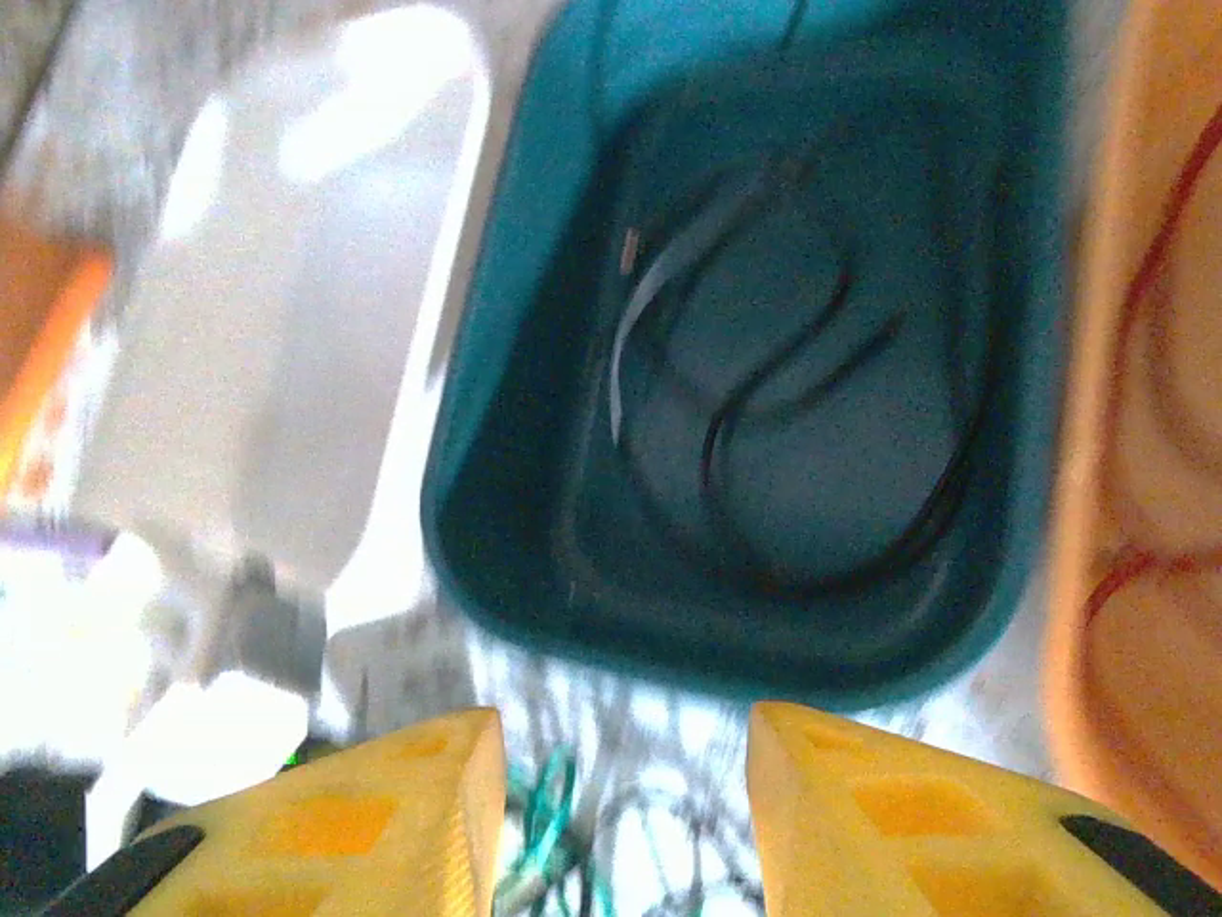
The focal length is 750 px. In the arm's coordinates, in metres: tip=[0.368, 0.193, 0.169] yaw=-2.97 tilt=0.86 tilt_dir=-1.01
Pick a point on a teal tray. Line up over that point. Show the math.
Teal tray: pixel (478, 459)
Spot straight below the gripper: (821, 727)
Offset right in the picture ~ -0.090 m
Offset up in the picture ~ 0.083 m
Picture right, in the arm's axes = (cos(yaw), sin(yaw)) = (cos(-2.97), sin(-2.97)) = (-0.985, -0.171)
Picture up, in the arm's axes = (-sin(yaw), cos(yaw)) = (0.171, -0.985)
Move = offset right * picture right + offset up * picture up = -0.090 * (-0.985, -0.171) + 0.083 * (0.171, -0.985) = (0.103, -0.066) m
Goal = tip + move = (0.368, 0.193) + (0.103, -0.066) = (0.471, 0.127) m
Length of the move = sqrt(0.103**2 + (-0.066)**2) = 0.122 m
Lined up before moving (within 0.02 m)? 0.122 >= 0.02, so no
